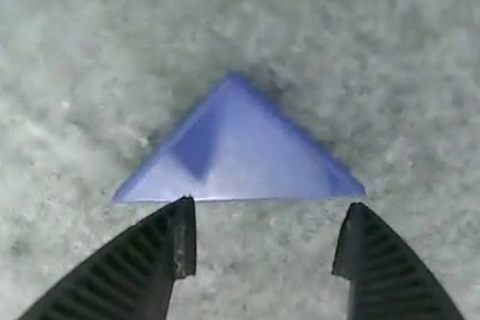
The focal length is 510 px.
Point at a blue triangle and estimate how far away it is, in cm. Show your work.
Pixel: (236, 153)
Edges: (236, 73), (238, 199)
Size in pixels = √((238 - 236)² + (199 - 73)²) = 126 px
Actual size ≈ 3.4 cm
Depth = focal length × actual size / size in pixels = 510 × 3.4 / 126 = 13.8 cm
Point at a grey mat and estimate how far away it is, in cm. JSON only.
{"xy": [1, 2], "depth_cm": 12.4}
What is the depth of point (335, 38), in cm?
12.2
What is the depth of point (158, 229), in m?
0.113
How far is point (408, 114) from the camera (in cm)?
12.9
